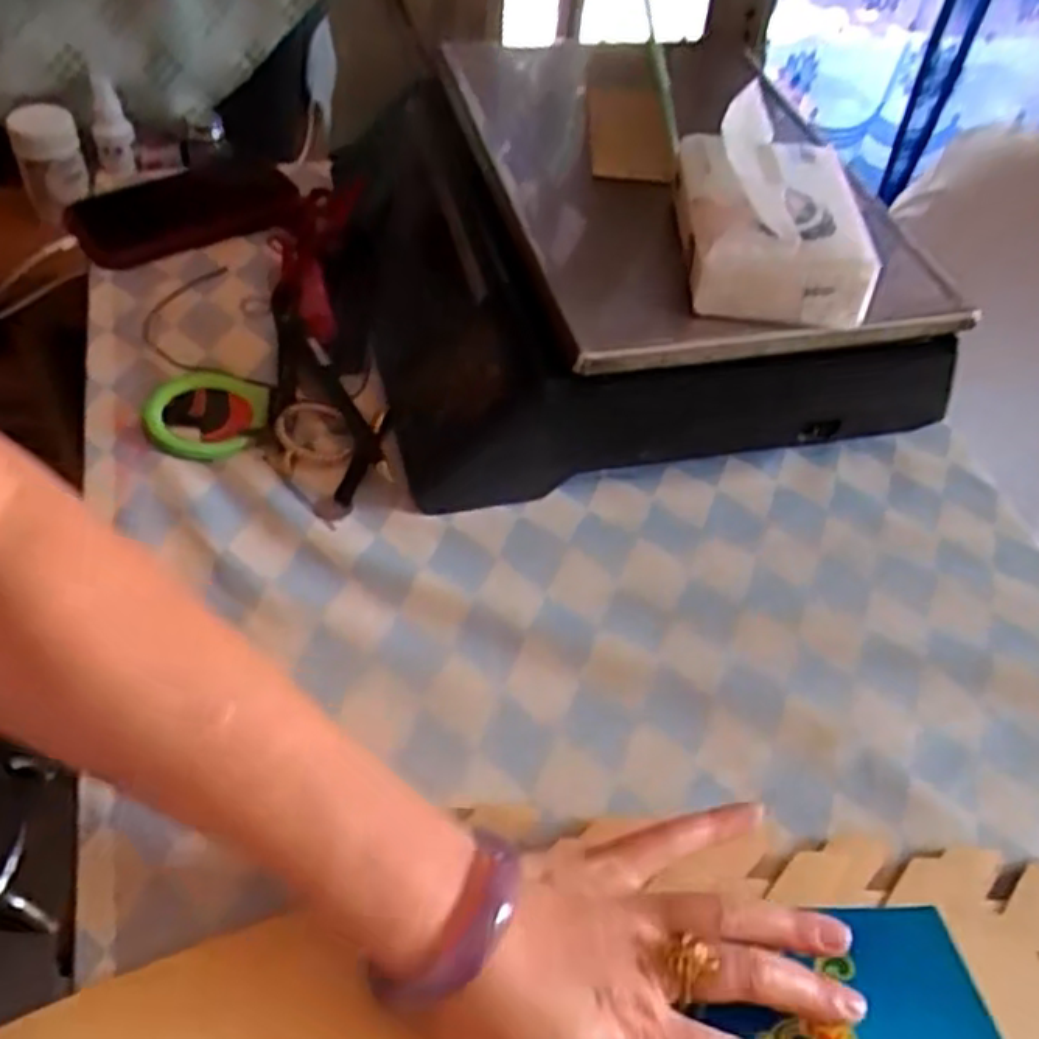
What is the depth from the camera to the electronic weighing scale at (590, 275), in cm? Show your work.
Opposite edges: (367, 311), (975, 311)
Physical size across the view ≈ 39.4 cm
Size in pixels = 975 - 367 = 608 px
Focal length ≈ 980 px
Depth = focal length * physical size / size in pixels = 980 * 39.4 / 608 = 63.5 cm
